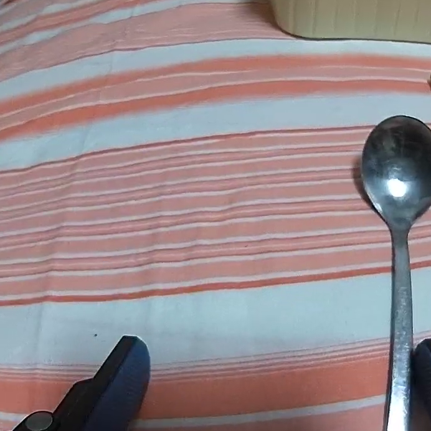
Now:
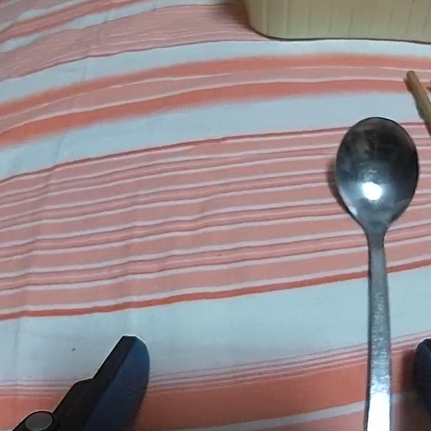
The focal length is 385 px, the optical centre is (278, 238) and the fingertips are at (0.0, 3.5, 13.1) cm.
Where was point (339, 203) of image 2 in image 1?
[364, 200]
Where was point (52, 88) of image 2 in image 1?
[77, 80]
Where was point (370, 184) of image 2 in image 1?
[395, 181]
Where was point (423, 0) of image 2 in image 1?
out of view
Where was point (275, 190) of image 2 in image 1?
[301, 185]
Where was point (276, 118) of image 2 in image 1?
[303, 114]
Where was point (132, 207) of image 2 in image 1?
[159, 197]
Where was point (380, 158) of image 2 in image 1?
[406, 155]
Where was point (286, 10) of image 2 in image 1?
[312, 10]
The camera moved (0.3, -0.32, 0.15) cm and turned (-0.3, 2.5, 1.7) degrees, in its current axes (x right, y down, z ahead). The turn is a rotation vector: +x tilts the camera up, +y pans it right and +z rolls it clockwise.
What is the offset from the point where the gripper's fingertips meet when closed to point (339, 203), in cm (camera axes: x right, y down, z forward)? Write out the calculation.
Same point in image 1: (364, 200)
Lens distortion: small
Without the rotation = (364, 200) rotated by (0.3, -2.5, -1.7) degrees = (345, 196)
Disparity in y = 196 - 203 = -7 px, too small to triangulate
Estimated depth: about 14.6 cm
Right of the camera = (x - centre x) * depth / focal length = (339 - 278) * 14.6 / 385 = 2.3 cm
Down from the camera = (y - centre y) * depth / focal length = (203 - 238) * 14.6 / 385 = -1.3 cm
Offset = (right, down, depth) - fingertips = (2.3, -1.3, 14.6) - (0.0, 3.5, 13.1) = (2.3, -4.8, 1.5) cm
Would the fingertips close on that exact spot? no
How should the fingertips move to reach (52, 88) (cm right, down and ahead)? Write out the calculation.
Same point in image 1: (77, 80)
Lens distortion: too large to triangulate
Estimated depth: about 19.5 cm
Right of the camera: about -14.0 cm
Down from the camera: about -9.3 cm
Offset = (right, down, depth) - fingertips = (-14.0, -9.3, 19.5) - (0.0, 3.5, 13.1) = (-14.0, -12.8, 6.4) cm
Would the fingertips close on that exact spot? no
